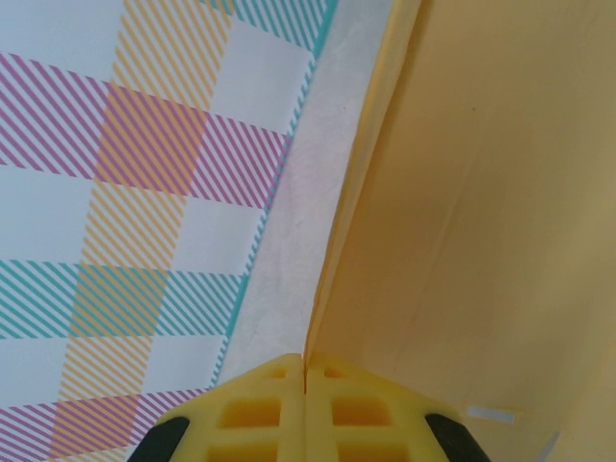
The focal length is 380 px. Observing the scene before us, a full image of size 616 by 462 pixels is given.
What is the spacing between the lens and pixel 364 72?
0.298m

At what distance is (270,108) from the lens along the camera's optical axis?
15.41 inches

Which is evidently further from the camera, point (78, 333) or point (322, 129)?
point (78, 333)

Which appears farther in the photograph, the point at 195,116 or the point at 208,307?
the point at 208,307

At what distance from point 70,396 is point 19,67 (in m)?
0.343

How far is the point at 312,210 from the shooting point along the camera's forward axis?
13.21 inches

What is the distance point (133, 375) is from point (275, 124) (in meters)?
0.339

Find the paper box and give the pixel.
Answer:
[481,192]

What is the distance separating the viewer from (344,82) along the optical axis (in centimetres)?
31.9

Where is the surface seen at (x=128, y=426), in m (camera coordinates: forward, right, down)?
(0.478, -0.222, 0.248)

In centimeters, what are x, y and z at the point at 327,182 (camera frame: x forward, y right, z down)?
(32.0, 2.1, -4.2)

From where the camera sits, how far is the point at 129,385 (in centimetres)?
45.3

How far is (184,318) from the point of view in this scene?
449 mm

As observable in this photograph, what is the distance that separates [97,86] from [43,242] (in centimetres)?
15.1

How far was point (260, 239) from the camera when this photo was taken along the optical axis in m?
0.438

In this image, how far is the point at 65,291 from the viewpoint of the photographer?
0.374 m

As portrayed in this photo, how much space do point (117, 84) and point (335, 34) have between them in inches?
7.69

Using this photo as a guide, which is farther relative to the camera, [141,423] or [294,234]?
[141,423]
